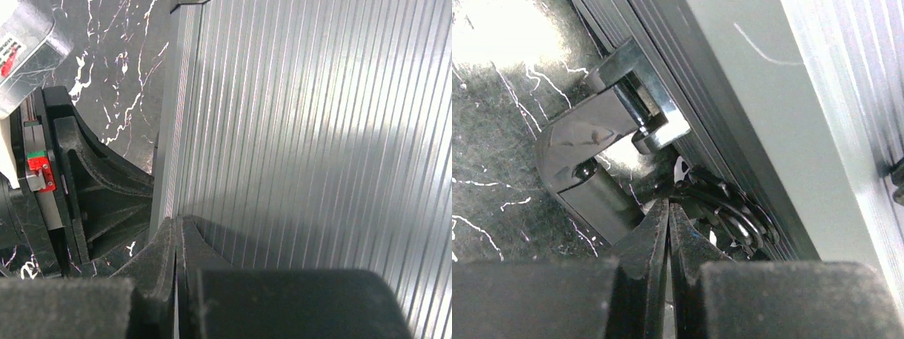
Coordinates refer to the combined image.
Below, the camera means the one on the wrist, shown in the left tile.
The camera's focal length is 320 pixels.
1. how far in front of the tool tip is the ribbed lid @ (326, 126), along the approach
Roughly 0.5in ahead of the tips.
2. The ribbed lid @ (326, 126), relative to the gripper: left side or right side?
Going by the photo, right.
